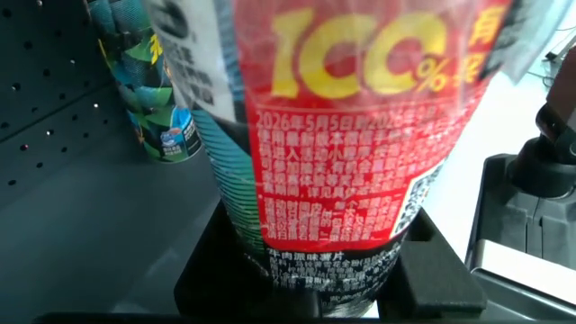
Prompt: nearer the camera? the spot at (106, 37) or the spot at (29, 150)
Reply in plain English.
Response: Between the spot at (106, 37) and the spot at (29, 150), the lens is nearest to the spot at (106, 37).

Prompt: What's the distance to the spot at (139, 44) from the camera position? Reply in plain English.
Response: Seen from the camera, the spot at (139, 44) lies at a depth of 20.5 cm.

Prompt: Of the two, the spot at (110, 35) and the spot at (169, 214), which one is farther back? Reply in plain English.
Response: Between the spot at (110, 35) and the spot at (169, 214), the object deeper in the scene is the spot at (169, 214).

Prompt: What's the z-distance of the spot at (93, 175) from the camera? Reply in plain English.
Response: The spot at (93, 175) lies at roughly 29.4 cm from the camera.

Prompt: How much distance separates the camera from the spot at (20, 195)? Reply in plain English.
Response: Seen from the camera, the spot at (20, 195) lies at a depth of 26.8 cm.

